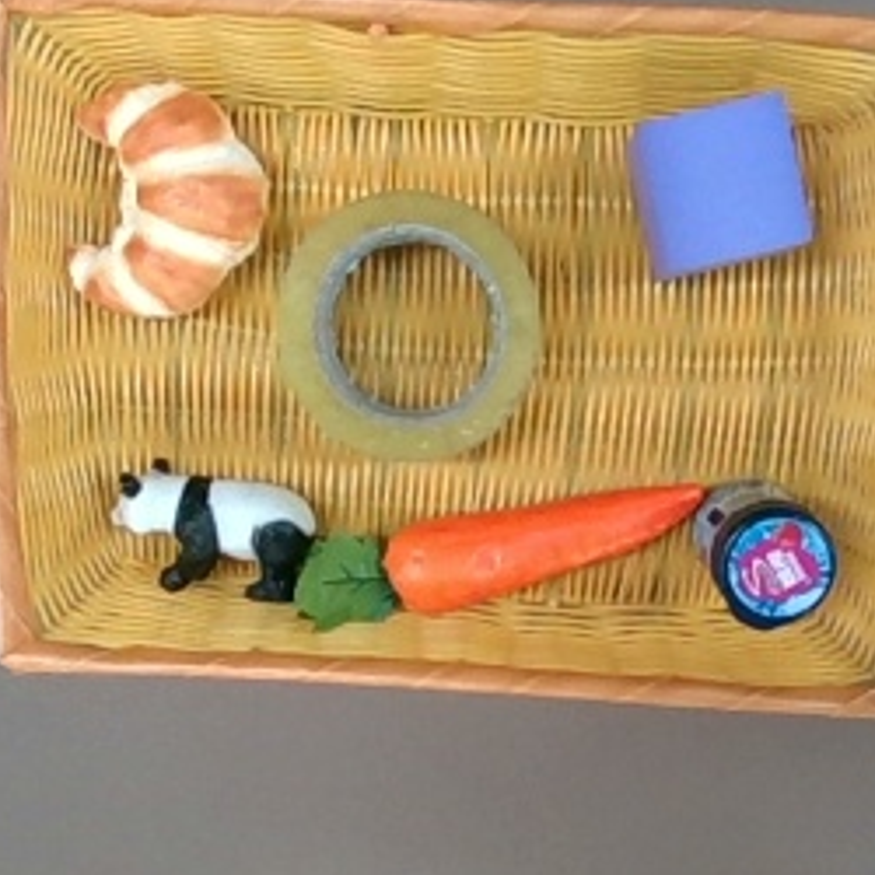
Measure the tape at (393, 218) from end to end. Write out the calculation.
Real span ≈ 11.1 cm
Opposite edges: (409, 194), (409, 460)
Span in the image = 460 - 194 = 266 px
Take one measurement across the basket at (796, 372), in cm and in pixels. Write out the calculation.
Real span ≈ 28.1 cm
Opposite edges: (443, 686), (474, 1)
Span in the image = √((474 - 443)² + (686 - 1)²) = 686 px
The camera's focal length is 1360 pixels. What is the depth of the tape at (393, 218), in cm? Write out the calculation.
Depth = focal length × real span / span in the image = 1360 × 11.1 / 266 = 56.8 cm
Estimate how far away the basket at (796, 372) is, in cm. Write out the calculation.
Depth = focal length × real span / span in the image = 1360 × 28.1 / 686 = 55.7 cm
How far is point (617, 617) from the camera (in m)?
0.620
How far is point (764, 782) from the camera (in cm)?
64.4
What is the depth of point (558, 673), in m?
0.581
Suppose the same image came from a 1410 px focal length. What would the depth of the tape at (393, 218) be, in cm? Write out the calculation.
Depth = focal length × real span / span in the image = 1410 × 11.1 / 266 = 58.8 cm
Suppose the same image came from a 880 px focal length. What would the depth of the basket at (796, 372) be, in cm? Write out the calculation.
Depth = focal length × real span / span in the image = 880 × 28.1 / 686 = 36.0 cm
